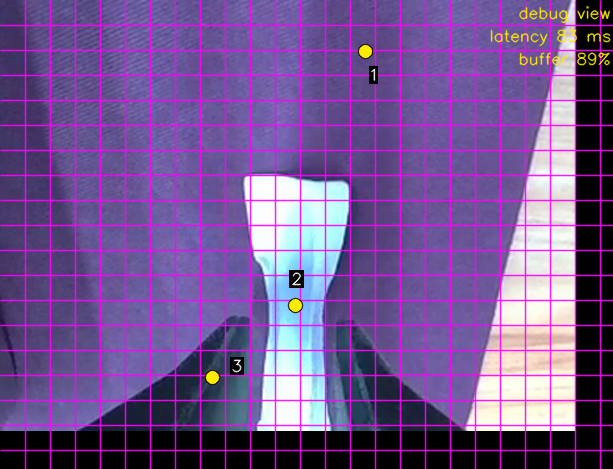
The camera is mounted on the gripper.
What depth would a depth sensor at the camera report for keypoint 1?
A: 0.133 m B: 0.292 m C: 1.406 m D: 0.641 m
A
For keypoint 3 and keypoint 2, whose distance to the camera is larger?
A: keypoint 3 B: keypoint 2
B
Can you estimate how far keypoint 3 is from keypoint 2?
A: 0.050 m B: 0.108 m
A
